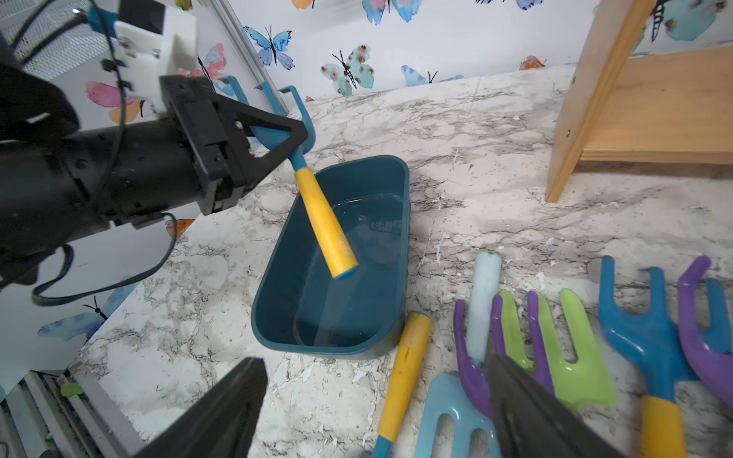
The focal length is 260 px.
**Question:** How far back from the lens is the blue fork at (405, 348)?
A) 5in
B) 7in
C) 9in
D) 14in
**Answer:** C)

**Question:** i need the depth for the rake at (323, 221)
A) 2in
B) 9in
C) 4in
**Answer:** B)

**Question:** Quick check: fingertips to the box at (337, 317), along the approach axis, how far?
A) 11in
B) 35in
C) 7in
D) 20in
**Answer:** C)

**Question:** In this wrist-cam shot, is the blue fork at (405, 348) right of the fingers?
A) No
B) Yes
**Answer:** B)

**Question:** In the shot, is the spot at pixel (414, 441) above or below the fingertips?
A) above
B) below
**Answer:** B)

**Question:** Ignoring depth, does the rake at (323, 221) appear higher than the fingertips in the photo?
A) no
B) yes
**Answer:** B)

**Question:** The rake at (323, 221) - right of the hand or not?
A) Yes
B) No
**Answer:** B)

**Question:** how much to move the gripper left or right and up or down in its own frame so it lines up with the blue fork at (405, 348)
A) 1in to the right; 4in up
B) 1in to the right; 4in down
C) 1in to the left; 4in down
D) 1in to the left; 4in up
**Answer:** B)

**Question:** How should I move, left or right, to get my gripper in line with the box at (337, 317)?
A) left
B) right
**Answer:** A)

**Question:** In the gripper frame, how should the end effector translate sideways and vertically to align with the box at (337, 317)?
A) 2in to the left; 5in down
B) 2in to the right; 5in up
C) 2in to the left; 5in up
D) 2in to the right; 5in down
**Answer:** A)

